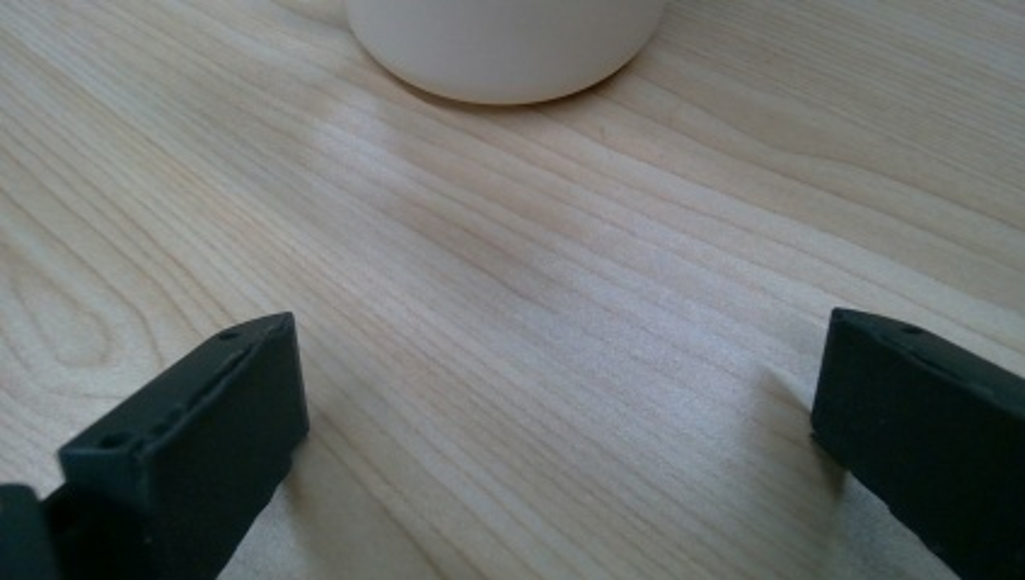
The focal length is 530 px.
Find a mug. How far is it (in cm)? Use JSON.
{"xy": [484, 51], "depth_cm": 11.3}
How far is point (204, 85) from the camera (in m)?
0.13
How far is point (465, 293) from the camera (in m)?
0.11
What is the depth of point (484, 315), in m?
0.10
